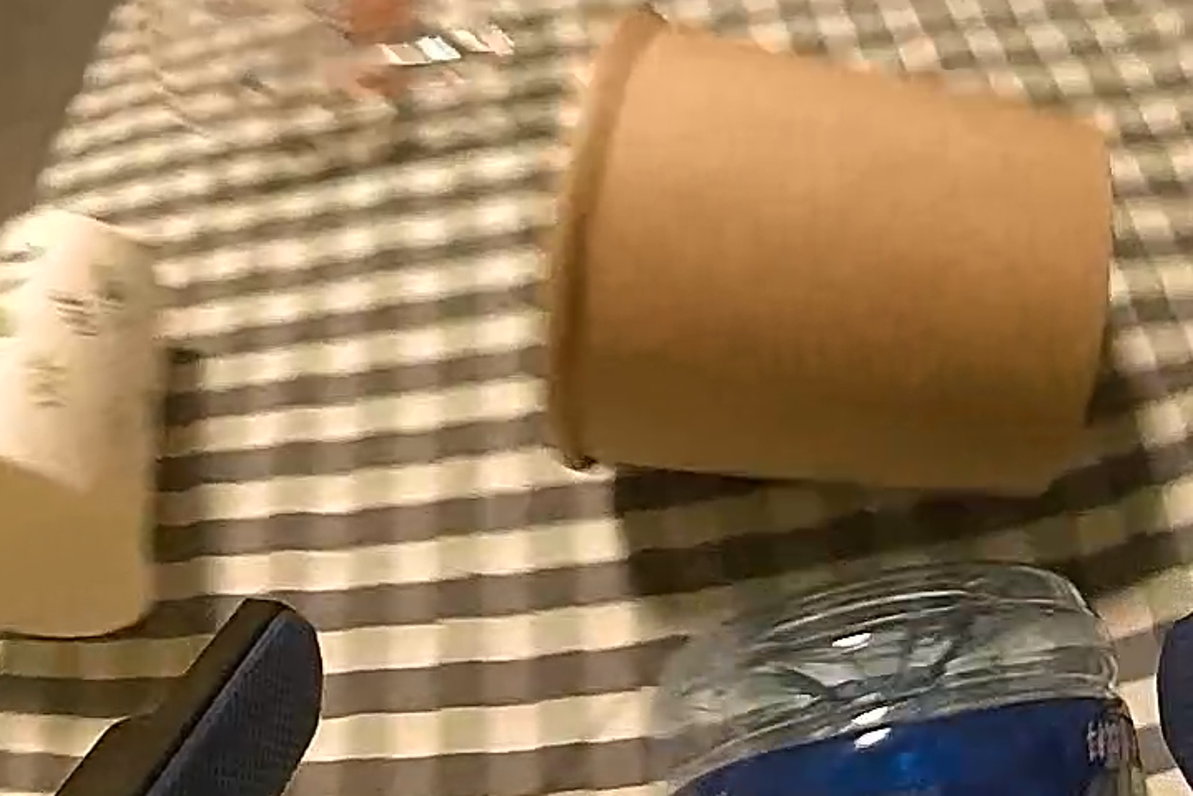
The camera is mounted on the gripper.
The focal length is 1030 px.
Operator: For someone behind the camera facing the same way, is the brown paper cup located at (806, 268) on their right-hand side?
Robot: yes
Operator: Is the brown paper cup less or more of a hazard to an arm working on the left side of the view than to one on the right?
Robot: less
